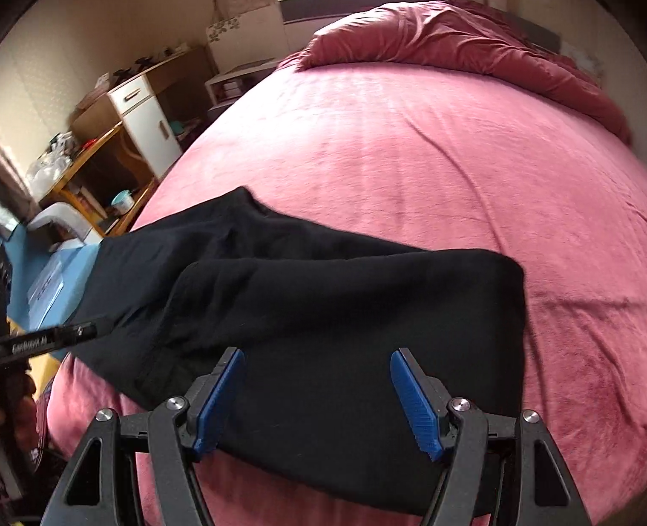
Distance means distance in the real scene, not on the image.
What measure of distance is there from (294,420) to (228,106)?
1611mm

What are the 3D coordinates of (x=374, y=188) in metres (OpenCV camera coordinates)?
(0.057, -0.084, 0.282)

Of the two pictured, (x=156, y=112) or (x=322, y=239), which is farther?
(x=156, y=112)

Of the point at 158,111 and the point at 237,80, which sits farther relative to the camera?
the point at 237,80

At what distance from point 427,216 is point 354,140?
18.7 centimetres

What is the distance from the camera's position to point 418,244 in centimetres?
22.7

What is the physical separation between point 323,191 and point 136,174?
1239mm

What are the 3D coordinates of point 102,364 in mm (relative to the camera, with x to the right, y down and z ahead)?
(-239, 105, 192)

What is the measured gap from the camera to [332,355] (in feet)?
0.536

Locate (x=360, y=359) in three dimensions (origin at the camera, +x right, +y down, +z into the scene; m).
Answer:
(0.024, 0.061, 0.158)

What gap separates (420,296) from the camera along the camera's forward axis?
16.8 cm

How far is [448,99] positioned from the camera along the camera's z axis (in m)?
0.458

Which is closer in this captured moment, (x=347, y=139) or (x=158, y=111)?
(x=347, y=139)

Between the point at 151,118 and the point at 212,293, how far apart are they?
1436mm

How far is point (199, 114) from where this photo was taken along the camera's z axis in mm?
1560

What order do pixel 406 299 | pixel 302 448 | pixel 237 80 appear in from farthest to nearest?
pixel 237 80 → pixel 406 299 → pixel 302 448

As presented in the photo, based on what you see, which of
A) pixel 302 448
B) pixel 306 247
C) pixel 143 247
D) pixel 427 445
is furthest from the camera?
pixel 143 247

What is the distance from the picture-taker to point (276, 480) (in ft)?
0.433

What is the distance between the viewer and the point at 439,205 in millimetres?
254

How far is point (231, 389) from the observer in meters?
0.091

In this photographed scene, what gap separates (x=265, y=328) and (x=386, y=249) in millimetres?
115

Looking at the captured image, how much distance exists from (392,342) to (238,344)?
0.109 meters

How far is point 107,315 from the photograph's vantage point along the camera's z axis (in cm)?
23.1
